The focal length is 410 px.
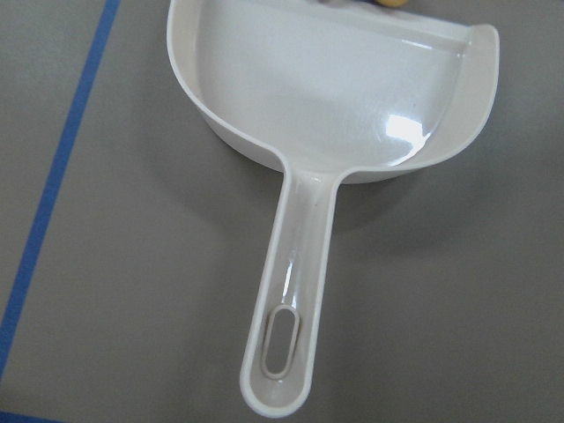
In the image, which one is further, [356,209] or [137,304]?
[356,209]

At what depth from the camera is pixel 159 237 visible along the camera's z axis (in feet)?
0.917

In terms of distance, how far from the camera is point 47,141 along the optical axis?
0.934ft

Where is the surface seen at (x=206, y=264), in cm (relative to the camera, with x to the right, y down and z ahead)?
(-5.2, 3.5, 27.9)

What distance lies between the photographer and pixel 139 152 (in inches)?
11.39

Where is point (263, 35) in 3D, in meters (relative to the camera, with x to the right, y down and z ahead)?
(-0.014, -0.136, 0.314)

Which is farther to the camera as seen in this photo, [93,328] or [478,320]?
[478,320]

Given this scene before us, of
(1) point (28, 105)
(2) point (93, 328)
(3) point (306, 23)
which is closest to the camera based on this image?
(2) point (93, 328)

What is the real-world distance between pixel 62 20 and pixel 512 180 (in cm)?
35.8

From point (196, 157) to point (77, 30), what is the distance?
5.18 inches

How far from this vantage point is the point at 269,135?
299 millimetres

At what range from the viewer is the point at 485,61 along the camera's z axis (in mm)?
304

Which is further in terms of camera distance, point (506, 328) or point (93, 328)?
point (506, 328)

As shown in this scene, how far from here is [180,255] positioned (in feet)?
0.914

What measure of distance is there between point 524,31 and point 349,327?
0.282 metres

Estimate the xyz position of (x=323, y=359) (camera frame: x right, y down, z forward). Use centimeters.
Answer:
(2.8, 9.7, 27.5)

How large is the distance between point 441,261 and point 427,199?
0.046 meters

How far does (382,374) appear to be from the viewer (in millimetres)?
276

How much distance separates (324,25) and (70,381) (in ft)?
1.014

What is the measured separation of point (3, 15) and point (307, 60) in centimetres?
22.6

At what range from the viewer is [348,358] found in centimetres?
27.6

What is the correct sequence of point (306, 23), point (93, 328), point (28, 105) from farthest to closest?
point (306, 23)
point (28, 105)
point (93, 328)

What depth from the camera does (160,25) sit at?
0.309m
